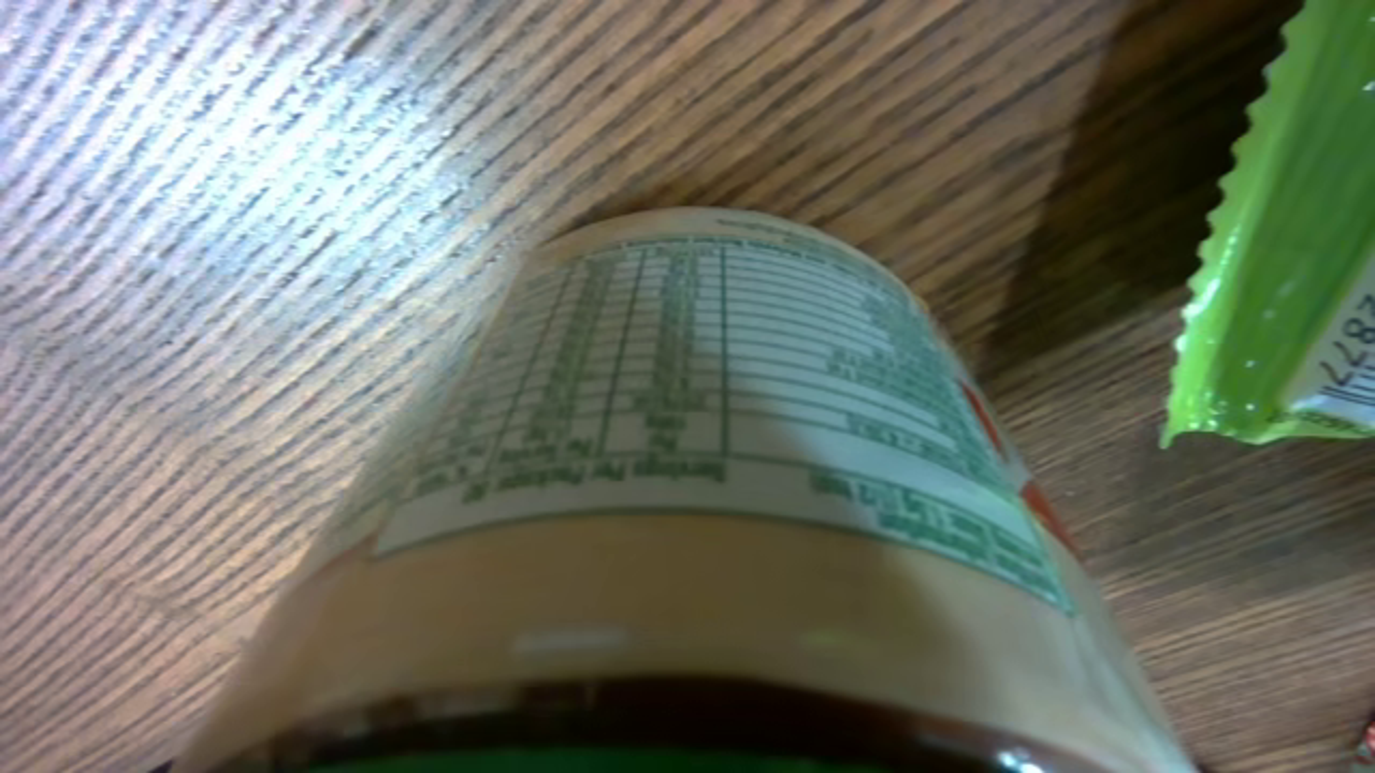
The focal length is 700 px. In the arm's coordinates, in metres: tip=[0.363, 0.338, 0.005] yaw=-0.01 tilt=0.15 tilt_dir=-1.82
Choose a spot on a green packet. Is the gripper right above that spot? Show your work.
Green packet: at (1277, 342)
Where the gripper would land: (684, 547)
Error right in the image ~ 0.058 m
Error up in the image ~ 0.049 m
Image right, in the arm's axes = (cos(yaw), sin(yaw)) = (cos(-0.01), sin(-0.01)) = (1.000, -0.010)
Image up, in the arm's axes = (-sin(yaw), cos(yaw)) = (0.010, 1.000)
Move = error right * image right + error up * image up = 0.058 * (1.000, -0.010) + 0.049 * (0.010, 1.000) = (0.058, 0.048) m
Target = tip + move = (0.363, 0.338) + (0.058, 0.048) = (0.421, 0.386) m
Distance to move = sqrt(0.058**2 + 0.048**2) = 0.075 m
Lined up (within 0.02 m)? 0.075 >= 0.02, so no
